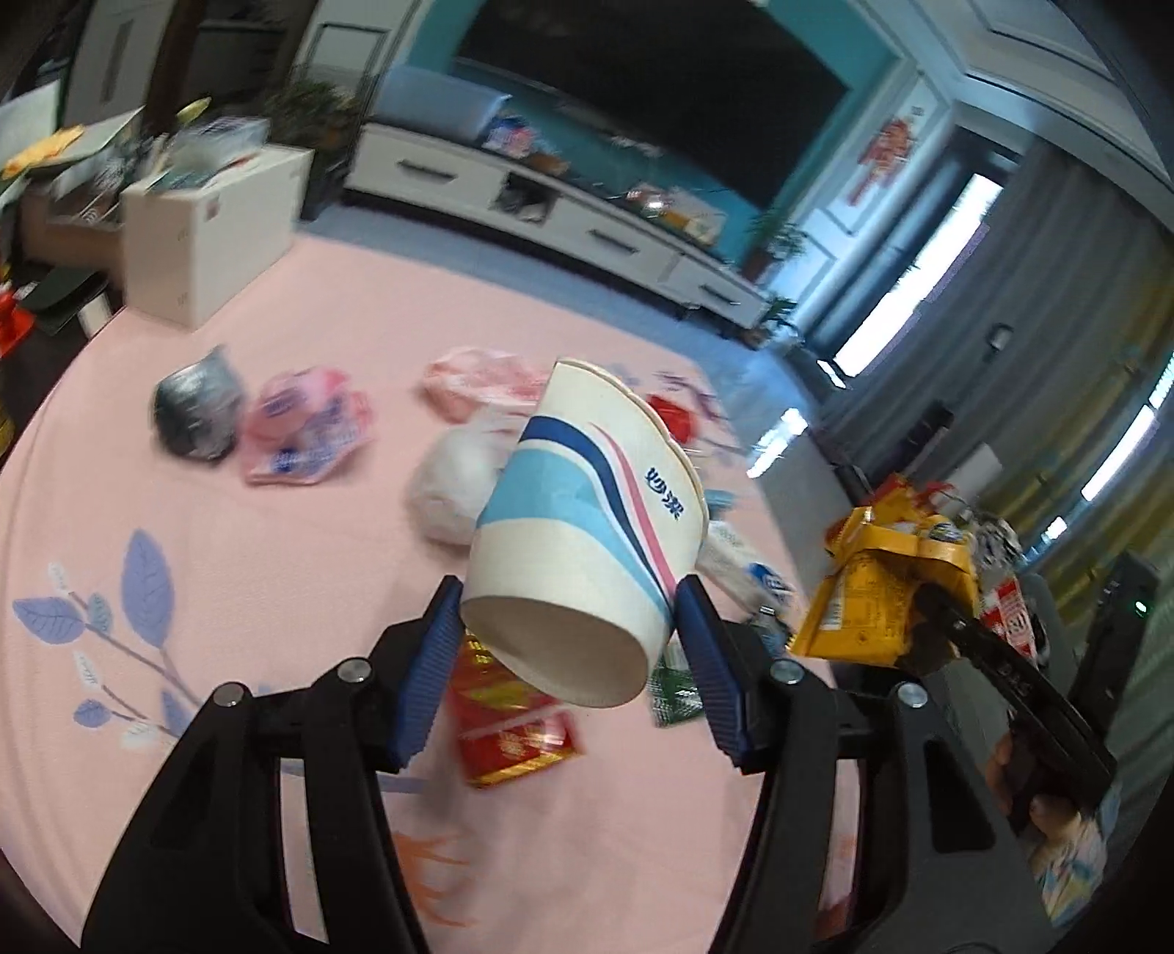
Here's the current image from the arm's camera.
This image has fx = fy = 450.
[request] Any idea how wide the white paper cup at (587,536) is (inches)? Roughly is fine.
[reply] 2 in
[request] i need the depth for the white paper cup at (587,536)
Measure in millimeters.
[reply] 102 mm
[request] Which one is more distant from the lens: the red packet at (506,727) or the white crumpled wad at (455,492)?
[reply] the white crumpled wad
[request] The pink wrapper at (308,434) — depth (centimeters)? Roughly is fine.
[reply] 23 cm
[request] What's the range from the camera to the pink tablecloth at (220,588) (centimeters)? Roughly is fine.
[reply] 18 cm
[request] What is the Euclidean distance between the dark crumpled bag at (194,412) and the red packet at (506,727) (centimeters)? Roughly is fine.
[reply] 24 cm
